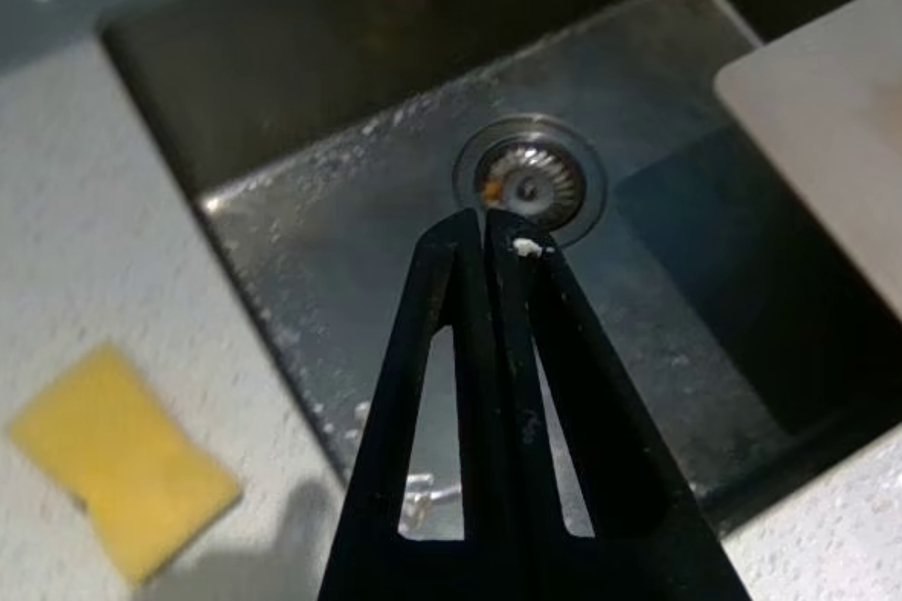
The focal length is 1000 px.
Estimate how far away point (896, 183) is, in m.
0.489
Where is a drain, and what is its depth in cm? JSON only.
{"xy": [528, 171], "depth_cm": 73.7}
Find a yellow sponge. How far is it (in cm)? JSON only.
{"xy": [93, 430], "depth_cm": 41.1}
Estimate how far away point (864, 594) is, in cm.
41.0
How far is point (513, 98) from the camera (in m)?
0.761
